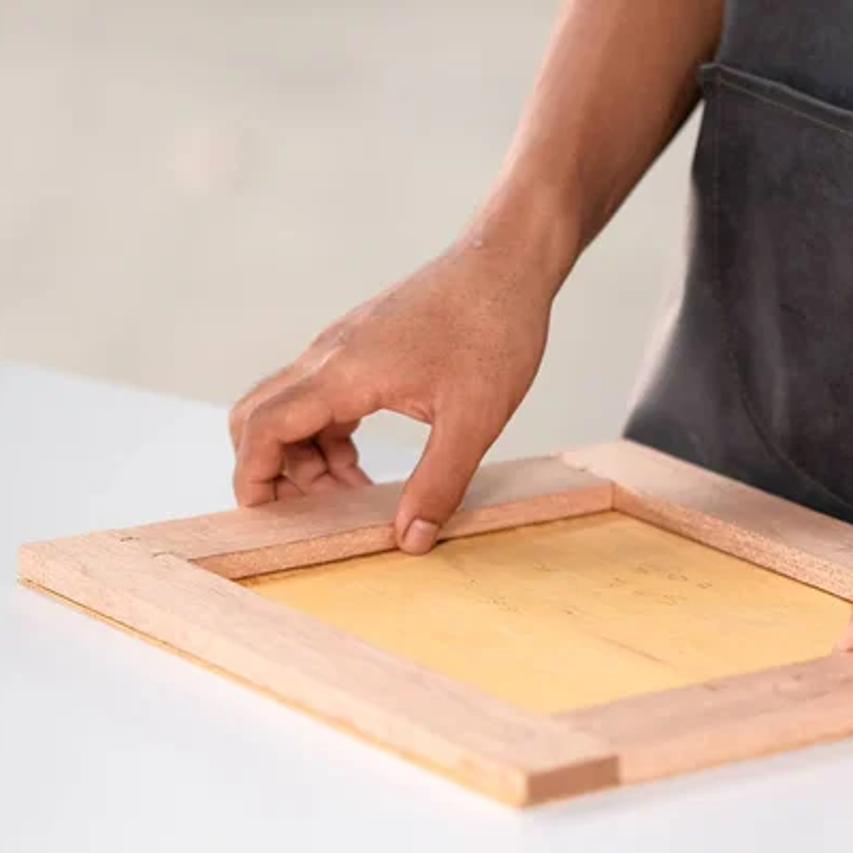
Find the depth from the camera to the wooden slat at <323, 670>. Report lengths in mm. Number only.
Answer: 1186
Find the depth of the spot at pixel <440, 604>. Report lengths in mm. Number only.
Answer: 1304
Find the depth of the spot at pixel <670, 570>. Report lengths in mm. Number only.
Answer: 1366
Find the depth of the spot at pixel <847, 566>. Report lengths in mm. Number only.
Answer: 1342
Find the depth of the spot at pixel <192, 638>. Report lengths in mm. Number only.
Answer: 1236
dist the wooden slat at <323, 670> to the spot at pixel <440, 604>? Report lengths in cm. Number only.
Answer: 13
